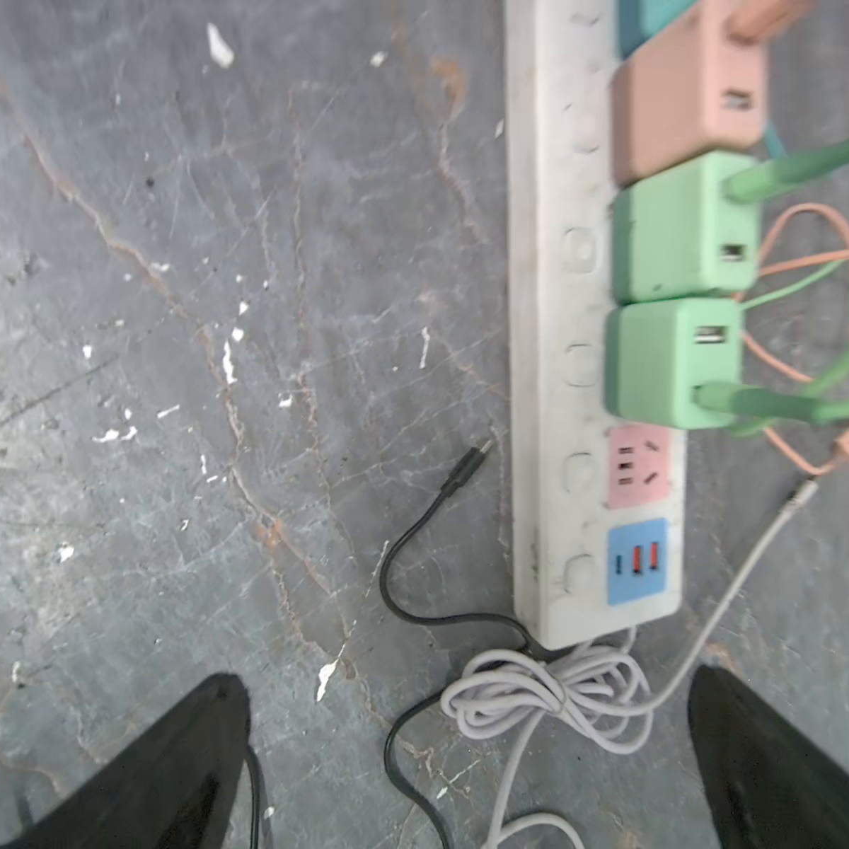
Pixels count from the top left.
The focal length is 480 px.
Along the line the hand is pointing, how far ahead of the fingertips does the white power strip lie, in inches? Around 4.2 inches.
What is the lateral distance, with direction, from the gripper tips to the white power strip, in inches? Right 2.1 inches.
